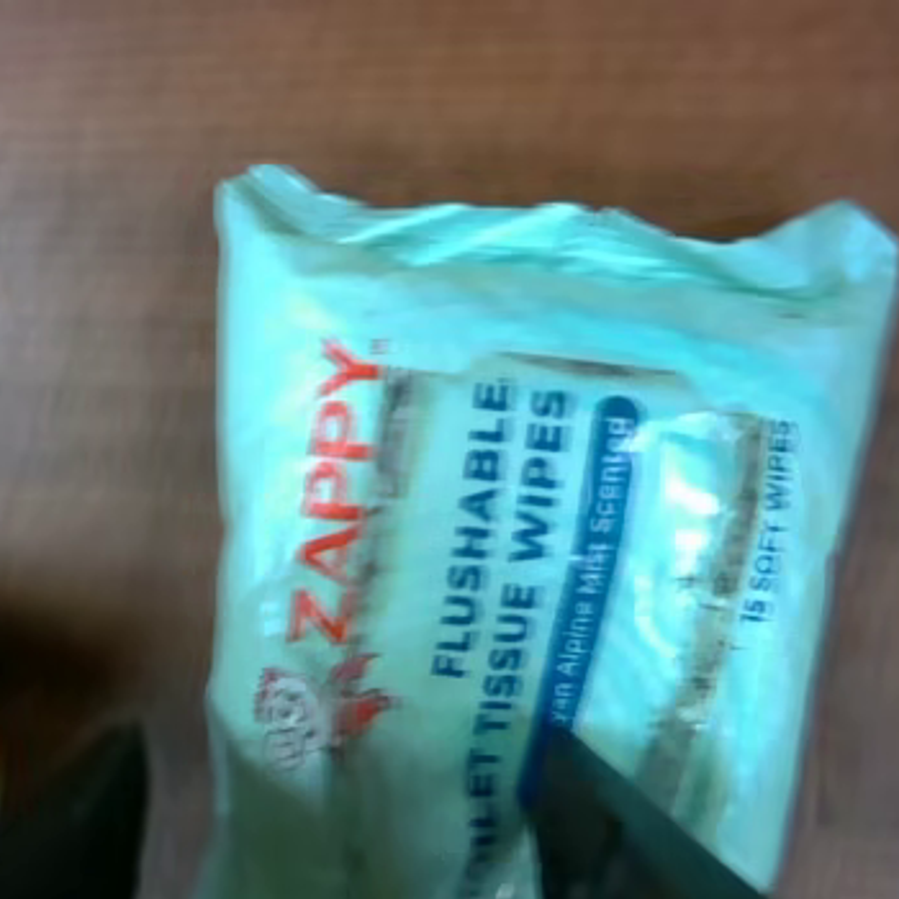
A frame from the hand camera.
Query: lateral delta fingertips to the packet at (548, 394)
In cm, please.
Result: right by 2.0
